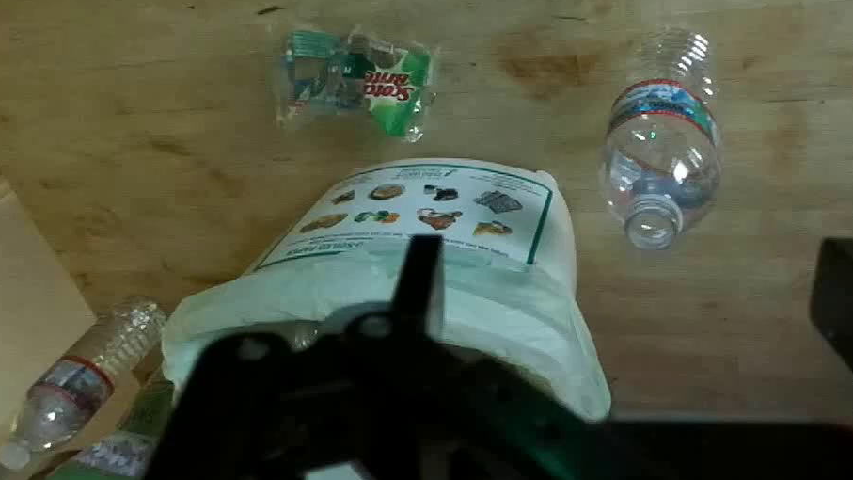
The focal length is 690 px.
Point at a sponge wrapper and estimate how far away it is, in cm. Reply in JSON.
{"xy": [359, 80], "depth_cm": 52.7}
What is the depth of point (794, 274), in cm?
55.9
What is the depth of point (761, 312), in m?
0.59
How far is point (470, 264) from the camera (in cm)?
42.7
